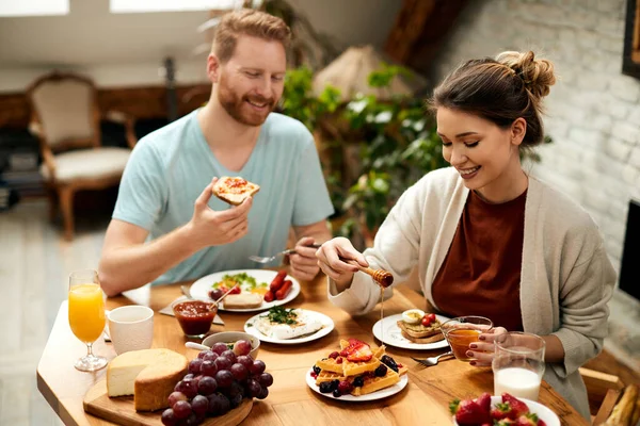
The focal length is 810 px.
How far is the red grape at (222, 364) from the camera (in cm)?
170.2
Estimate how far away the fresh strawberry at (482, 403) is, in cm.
157.8
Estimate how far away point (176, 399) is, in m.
1.647
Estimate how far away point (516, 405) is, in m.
1.600
